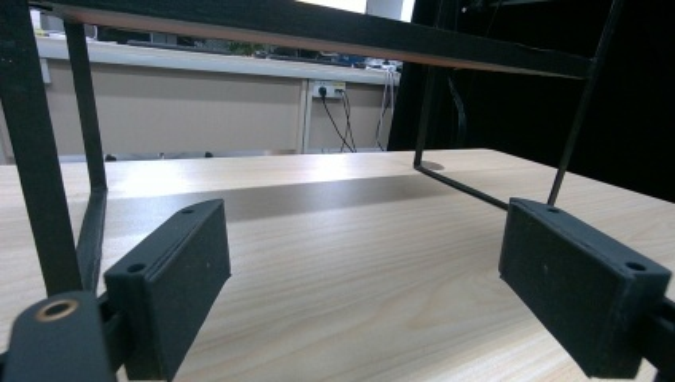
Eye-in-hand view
real distance point (403, 96) to point (432, 255) (mm): 1157
camera depth of point (432, 255) (mm): 231
depth separation point (573, 69) to point (50, 51) (mm): 792
nearer the camera, point (621, 231) or point (35, 199): point (35, 199)
point (621, 231)–point (573, 69) distance (mm): 161
Euclidean distance point (50, 51) to point (456, 287) (mm): 1348
point (456, 287) depth value (mm): 198
